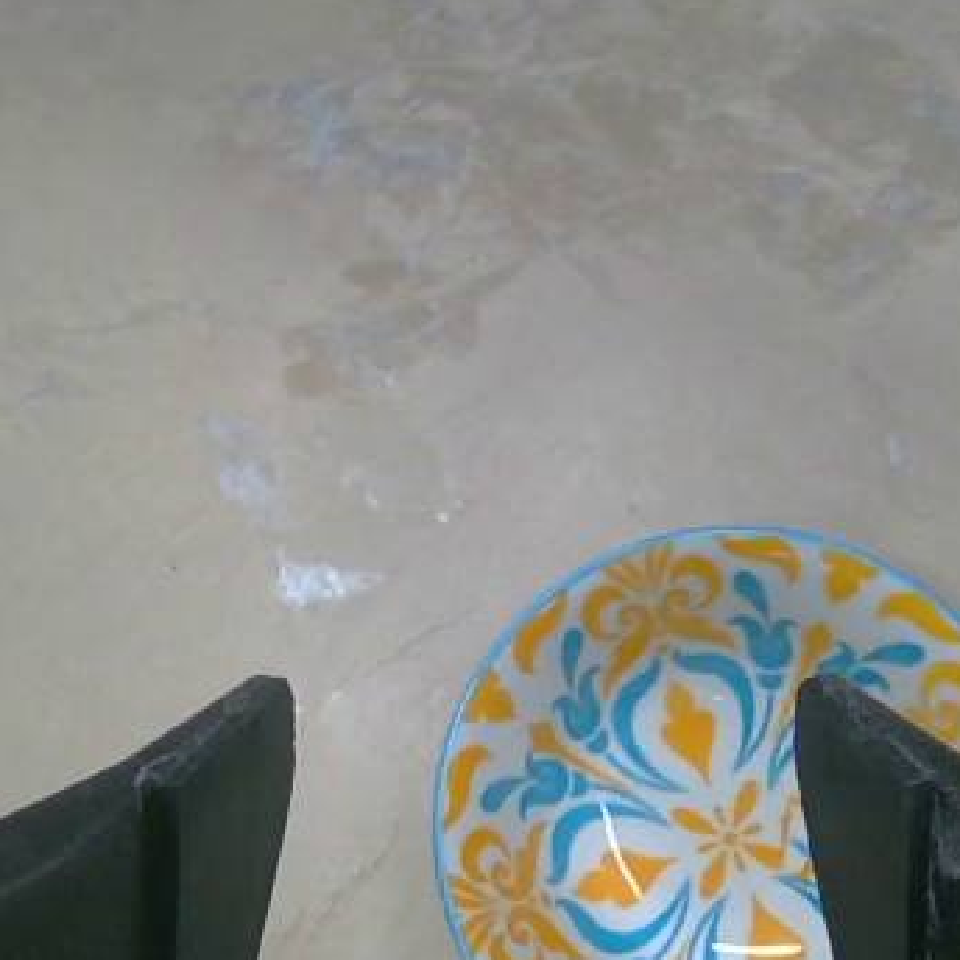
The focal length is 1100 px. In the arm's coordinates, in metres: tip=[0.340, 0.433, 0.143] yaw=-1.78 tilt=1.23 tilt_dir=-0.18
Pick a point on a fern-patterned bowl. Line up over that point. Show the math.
Fern-patterned bowl: at (629, 894)
Spot straight below the gripper: (593, 812)
Offset right in the image ≈ 0.008 m
Offset up in the image ≈ -0.019 m
Image right, in the arm's axes = (cos(yaw), sin(yaw)) = (cos(-1.78), sin(-1.78)) = (-0.208, -0.978)
Image up, in the arm's axes = (-sin(yaw), cos(yaw)) = (0.978, -0.208)
Move = offset right * image right + offset up * image up = 0.008 * (-0.208, -0.978) + (-0.019) * (0.978, -0.208) = (-0.020, -0.004) m
Goal = tip + move = (0.340, 0.433) + (-0.020, -0.004) = (0.320, 0.429) m
Length of the move = sqrt((-0.020)^2 + (-0.004)^2) = 0.02040 m
Lined up already (within 0.02 m)? 0.02040 >= 0.02, so no
